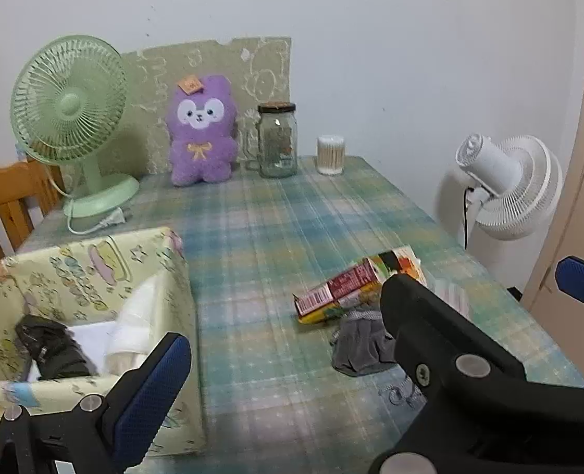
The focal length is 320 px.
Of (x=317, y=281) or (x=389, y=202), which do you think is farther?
(x=389, y=202)

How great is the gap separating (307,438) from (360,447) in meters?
0.038

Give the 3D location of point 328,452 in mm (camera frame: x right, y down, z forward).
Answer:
(22, 148, 184)

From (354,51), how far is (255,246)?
0.509 meters

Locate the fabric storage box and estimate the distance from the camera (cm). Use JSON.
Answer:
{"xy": [71, 267], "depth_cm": 24.0}

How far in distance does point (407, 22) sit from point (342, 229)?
1.814 feet

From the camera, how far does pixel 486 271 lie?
0.347 m

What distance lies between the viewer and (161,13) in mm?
500

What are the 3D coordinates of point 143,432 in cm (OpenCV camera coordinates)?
(-4.3, 5.4, 7.1)

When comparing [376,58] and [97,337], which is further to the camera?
[376,58]

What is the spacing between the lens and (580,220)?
32.56 inches

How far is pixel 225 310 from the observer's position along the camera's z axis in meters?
0.310

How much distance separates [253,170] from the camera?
0.658 meters

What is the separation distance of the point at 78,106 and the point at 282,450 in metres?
0.517

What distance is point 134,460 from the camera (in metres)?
0.064

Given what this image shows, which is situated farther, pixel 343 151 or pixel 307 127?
pixel 307 127

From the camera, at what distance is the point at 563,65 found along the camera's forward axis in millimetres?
677

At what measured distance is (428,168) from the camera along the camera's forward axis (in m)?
0.806
